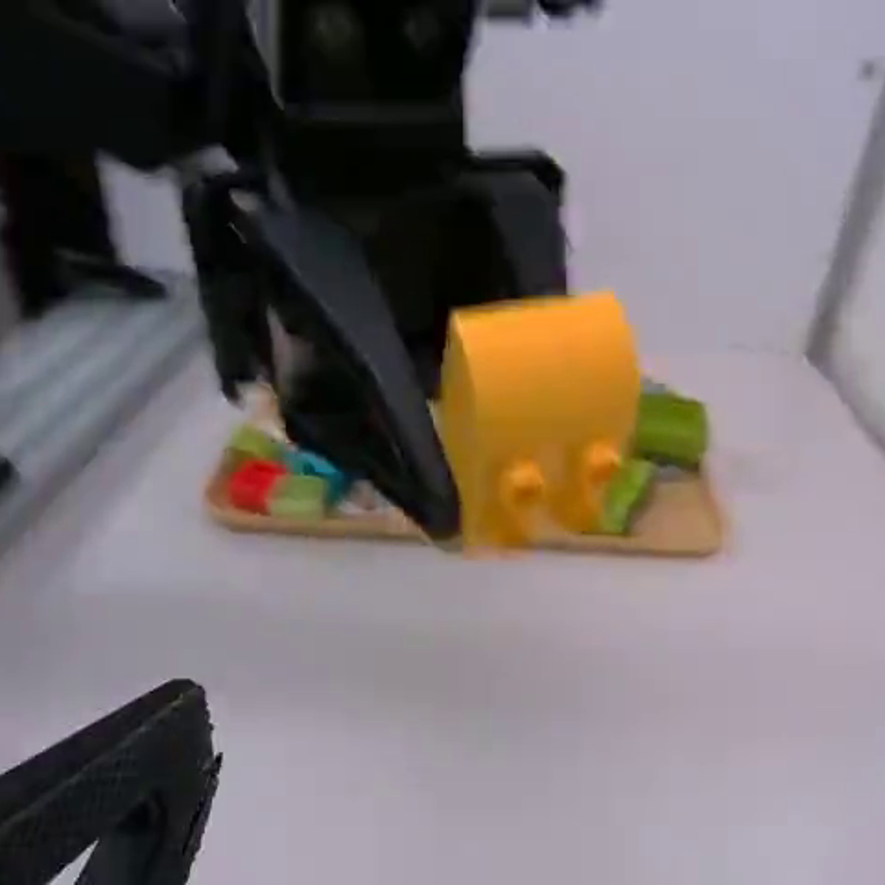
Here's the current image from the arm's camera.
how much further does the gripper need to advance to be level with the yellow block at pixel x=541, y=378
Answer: 5.2 cm along the approach axis.
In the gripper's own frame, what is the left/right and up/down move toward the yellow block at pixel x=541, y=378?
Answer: Move 0.3 cm left and 2.8 cm up.
